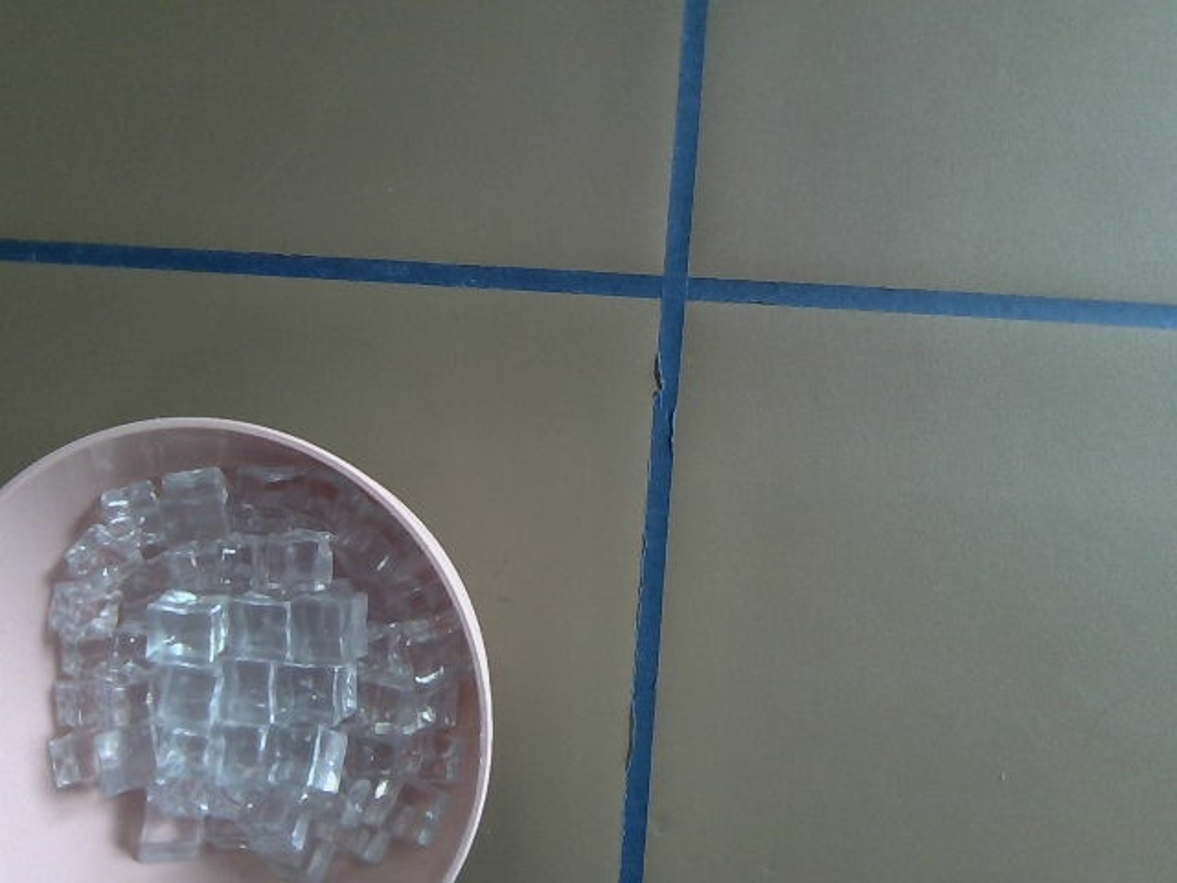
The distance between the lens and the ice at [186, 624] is 319 mm.
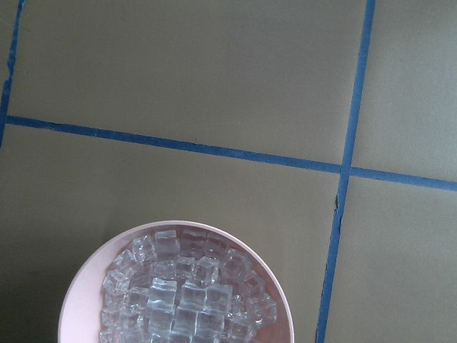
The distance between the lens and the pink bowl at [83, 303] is 310 mm.
